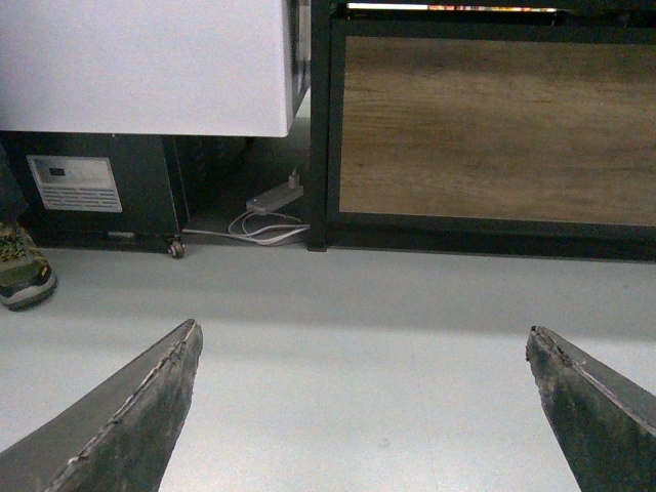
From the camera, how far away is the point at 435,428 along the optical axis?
686mm

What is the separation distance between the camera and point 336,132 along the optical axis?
0.943 m

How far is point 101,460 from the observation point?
0.064 meters

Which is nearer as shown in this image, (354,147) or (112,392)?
(112,392)

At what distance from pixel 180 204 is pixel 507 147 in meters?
0.831

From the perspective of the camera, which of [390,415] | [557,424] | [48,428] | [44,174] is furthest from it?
[44,174]

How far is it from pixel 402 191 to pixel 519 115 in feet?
0.991

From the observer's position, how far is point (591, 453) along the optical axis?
0.080 metres

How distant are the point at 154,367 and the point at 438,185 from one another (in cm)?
97.1

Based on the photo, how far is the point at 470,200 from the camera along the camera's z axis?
1.001 metres

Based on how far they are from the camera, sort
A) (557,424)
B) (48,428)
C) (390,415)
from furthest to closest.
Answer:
(390,415) > (557,424) > (48,428)

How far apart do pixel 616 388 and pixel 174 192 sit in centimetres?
109.3

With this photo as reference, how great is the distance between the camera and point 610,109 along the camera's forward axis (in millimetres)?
876

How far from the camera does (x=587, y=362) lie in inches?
3.23

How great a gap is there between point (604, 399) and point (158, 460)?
0.282 feet

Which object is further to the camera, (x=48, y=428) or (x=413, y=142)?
(x=413, y=142)

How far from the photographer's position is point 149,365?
0.261 ft

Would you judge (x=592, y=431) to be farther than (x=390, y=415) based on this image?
No

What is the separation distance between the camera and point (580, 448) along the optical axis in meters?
0.083

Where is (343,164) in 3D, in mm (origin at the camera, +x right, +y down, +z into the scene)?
(39, -206, 976)

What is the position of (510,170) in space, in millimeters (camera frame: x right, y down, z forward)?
(431, -188, 957)

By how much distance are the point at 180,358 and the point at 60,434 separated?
0.026 metres

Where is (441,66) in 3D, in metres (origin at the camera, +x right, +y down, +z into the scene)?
(0.239, -0.388, 0.854)
